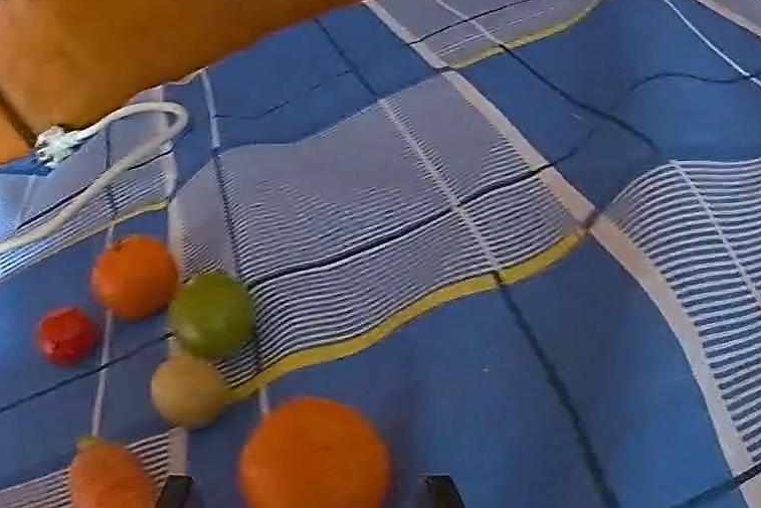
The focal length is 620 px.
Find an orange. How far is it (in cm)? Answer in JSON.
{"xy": [314, 470], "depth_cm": 15.9}
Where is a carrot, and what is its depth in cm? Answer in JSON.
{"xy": [111, 495], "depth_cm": 18.4}
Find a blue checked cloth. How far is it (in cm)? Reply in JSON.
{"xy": [724, 247], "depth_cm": 16.5}
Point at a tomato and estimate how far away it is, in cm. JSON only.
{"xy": [65, 333], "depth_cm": 27.2}
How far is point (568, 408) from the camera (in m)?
0.159
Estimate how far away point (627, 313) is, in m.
0.161
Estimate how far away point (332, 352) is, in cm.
21.9
